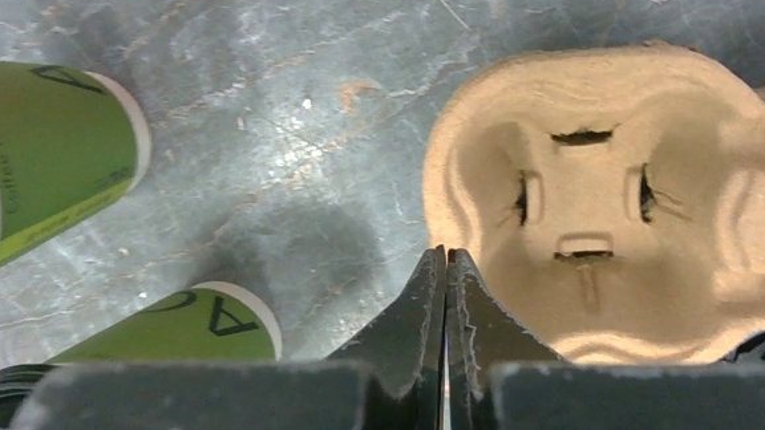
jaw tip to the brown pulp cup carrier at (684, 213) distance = 9 centimetres.
